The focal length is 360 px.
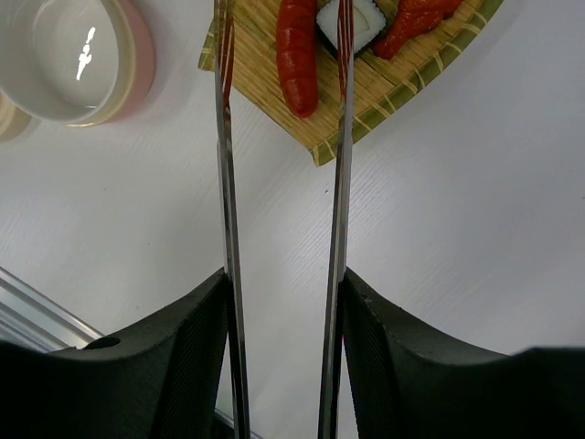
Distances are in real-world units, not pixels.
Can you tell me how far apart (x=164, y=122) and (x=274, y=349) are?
260mm

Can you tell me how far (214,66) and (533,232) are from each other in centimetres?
31.3

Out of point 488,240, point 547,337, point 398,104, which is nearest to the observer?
point 398,104

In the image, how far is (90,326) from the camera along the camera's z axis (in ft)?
1.336

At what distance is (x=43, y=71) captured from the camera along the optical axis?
301mm

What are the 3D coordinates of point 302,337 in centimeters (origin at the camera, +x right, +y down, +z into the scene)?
(1.0, 12.3, 38.5)

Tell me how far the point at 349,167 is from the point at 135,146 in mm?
198

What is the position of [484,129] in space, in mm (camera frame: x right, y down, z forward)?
(162, -78, 299)

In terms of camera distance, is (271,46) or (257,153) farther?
(257,153)

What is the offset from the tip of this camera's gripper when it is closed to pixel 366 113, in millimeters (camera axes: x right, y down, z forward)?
(61, -104, 128)

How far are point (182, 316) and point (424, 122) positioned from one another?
27.5 centimetres

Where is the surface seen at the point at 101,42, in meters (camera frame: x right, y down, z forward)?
(-0.159, -0.149, 0.294)

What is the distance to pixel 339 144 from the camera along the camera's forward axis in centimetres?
28.6

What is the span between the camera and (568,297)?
0.341m

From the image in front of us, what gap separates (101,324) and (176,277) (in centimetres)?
11.7

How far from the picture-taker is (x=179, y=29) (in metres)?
0.294

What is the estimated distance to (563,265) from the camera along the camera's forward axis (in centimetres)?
33.2

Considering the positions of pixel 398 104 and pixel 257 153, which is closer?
pixel 398 104

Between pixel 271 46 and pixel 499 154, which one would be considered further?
pixel 499 154

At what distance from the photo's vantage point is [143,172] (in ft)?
1.113

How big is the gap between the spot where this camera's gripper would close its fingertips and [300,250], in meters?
0.202

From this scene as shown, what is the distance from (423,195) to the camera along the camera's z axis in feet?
1.056

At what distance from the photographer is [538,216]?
31.8 cm

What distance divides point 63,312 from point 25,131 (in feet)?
0.660

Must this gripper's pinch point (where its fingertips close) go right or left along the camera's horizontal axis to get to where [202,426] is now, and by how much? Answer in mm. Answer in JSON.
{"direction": "left", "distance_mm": 20}

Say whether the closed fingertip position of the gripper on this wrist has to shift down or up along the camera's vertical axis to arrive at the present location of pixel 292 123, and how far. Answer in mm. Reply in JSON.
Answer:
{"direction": "up", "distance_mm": 100}

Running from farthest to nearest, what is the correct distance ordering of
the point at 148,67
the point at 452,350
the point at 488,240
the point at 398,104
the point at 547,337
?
the point at 547,337
the point at 488,240
the point at 148,67
the point at 398,104
the point at 452,350
